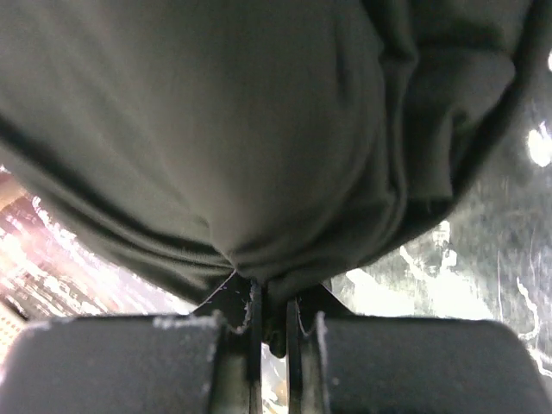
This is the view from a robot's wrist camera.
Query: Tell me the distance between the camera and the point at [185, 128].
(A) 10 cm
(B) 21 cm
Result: A
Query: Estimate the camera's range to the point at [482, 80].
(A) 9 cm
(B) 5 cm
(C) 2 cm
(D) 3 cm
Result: A
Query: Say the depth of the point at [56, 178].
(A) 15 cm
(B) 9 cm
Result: A
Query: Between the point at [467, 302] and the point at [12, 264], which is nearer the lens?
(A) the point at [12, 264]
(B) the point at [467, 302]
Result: B
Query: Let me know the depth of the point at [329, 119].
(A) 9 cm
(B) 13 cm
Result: A
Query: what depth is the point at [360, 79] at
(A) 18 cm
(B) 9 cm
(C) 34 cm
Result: B
